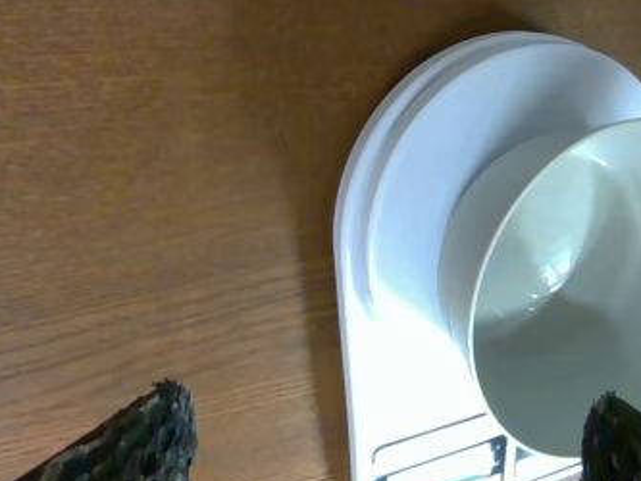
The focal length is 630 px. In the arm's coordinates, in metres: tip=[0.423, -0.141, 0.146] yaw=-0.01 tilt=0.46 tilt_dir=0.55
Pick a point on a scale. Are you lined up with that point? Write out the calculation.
Scale: at (516, 87)
Going straight down, the gripper lands at: (237, 211)
Error right in the picture ≈ 0.095 m
Error up in the picture ≈ 0.048 m
Picture right, in the arm's axes = (cos(yaw), sin(yaw)) = (cos(-0.01), sin(-0.01)) = (1.000, -0.010)
Picture up, in the arm's axes = (-sin(yaw), cos(yaw)) = (0.010, 1.000)
Move = error right · picture right + error up · picture up = 0.095 · (1.000, -0.010) + 0.048 · (0.010, 1.000) = (0.095, 0.047) m
Target = tip + move = (0.423, -0.141) + (0.095, 0.047) = (0.518, -0.094) m
Length of the move = √(0.095² + 0.047²) = 0.106 m
Lined up (within 0.02 m)? 0.106 ≥ 0.02, so no
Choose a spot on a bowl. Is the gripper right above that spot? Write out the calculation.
Bowl: at (597, 270)
Going straight down, the gripper lands at: (237, 211)
Error right in the picture ≈ 0.137 m
Error up in the picture ≈ -0.026 m
Picture right, in the arm's axes = (cos(yaw), sin(yaw)) = (cos(-0.01), sin(-0.01)) = (1.000, -0.010)
Picture up, in the arm's axes = (-sin(yaw), cos(yaw)) = (0.010, 1.000)
Move = error right · picture right + error up · picture up = 0.137 · (1.000, -0.010) + (-0.026) · (0.010, 1.000) = (0.137, -0.027) m
Target = tip + move = (0.423, -0.141) + (0.137, -0.027) = (0.560, -0.168) m
Length of the move = √(0.137² + (-0.027)²) = 0.140 m
Lined up (within 0.02 m)? 0.140 ≥ 0.02, so no
